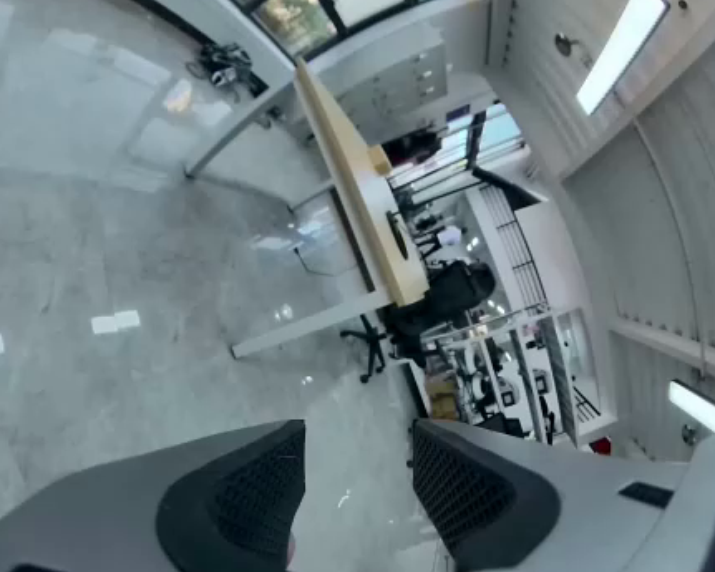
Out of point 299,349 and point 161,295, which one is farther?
point 299,349

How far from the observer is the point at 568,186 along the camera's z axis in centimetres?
240.4

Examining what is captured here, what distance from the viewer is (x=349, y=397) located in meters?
1.607

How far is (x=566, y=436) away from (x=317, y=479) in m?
3.482

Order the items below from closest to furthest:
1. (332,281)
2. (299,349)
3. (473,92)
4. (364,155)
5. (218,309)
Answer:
(218,309) < (364,155) < (299,349) < (332,281) < (473,92)

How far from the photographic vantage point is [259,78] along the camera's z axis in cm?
199.4

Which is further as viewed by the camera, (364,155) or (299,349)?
(299,349)

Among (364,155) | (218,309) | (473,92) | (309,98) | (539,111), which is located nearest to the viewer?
(309,98)

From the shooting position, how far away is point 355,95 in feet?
7.338

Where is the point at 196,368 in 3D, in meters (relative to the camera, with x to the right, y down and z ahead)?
(-0.575, 0.292, 0.774)

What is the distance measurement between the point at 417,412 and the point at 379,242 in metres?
2.793

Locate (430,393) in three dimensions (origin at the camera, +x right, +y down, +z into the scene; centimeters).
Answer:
(88.2, 129.3, 279.2)

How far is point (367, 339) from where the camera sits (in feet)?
6.513

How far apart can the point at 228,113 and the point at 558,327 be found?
11.796ft

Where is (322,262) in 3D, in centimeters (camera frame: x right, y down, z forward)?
(-28.2, -19.0, 201.7)

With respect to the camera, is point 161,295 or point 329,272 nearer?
point 161,295

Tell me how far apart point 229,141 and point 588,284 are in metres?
3.833

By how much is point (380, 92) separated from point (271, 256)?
2.197 metres

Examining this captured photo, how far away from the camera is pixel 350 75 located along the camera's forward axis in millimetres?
2108

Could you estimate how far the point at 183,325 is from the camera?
789 millimetres

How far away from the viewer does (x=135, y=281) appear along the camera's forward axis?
676 millimetres

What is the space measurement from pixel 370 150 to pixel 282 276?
0.884 m

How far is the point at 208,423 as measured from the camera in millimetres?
721
